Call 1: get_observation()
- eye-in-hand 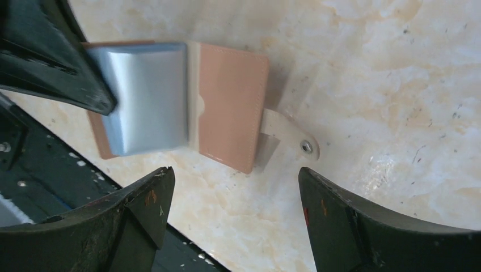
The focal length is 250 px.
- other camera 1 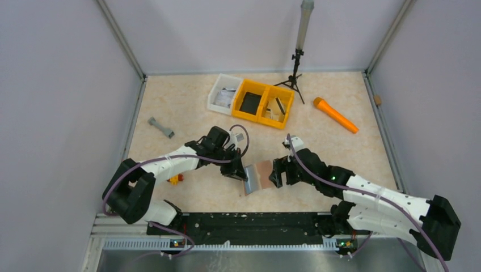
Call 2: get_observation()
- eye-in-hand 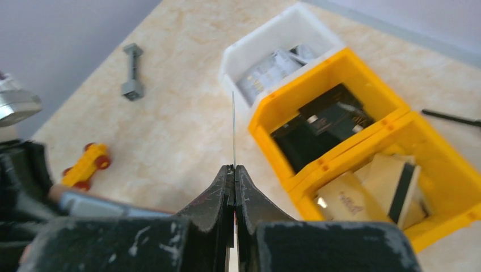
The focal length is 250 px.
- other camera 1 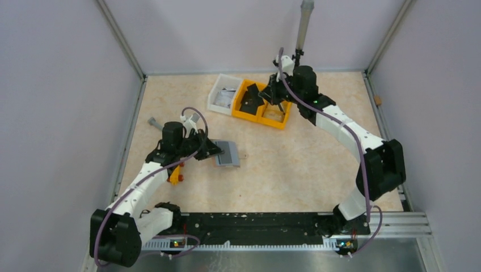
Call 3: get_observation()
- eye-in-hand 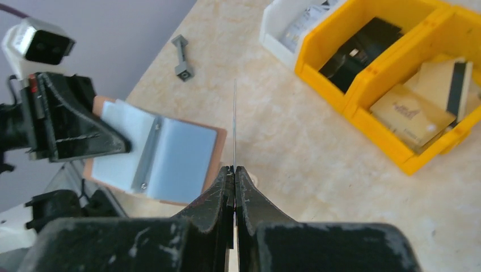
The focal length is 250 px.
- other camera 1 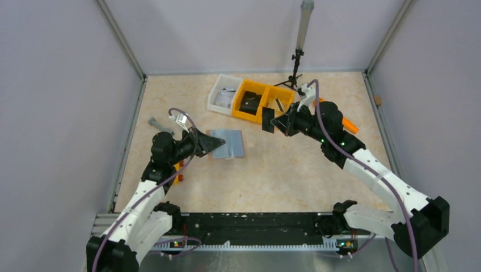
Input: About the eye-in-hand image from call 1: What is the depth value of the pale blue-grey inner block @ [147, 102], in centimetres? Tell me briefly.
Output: Maybe 19.3cm.
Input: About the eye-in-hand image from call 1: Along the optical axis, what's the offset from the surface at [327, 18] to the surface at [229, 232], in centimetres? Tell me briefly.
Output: 3.6cm farther.
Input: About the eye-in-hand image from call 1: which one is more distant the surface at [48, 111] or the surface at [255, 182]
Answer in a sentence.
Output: The surface at [48, 111] is farther.
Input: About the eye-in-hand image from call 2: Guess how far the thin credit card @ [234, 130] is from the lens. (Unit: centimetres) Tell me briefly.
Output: Around 42.7cm.
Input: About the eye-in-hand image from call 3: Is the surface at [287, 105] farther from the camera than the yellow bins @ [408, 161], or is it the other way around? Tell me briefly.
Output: The surface at [287, 105].
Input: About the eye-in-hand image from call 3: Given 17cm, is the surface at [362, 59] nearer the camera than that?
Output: No
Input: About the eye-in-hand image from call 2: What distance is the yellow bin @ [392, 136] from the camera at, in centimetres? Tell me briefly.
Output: Looks like 29.3cm.
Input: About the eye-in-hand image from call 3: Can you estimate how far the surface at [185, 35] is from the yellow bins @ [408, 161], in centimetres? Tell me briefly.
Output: Somewhere around 61.3cm.
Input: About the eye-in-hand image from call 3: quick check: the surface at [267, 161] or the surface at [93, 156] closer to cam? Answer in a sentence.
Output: The surface at [93, 156] is the nearer one.
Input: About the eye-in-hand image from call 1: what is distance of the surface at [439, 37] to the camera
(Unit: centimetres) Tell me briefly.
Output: 18.2cm.
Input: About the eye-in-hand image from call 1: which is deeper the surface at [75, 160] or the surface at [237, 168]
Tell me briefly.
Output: The surface at [75, 160].
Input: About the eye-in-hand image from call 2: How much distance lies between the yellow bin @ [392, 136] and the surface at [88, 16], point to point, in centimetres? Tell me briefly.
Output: Just about 67.8cm.
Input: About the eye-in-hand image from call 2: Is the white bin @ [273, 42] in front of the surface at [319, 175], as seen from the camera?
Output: No
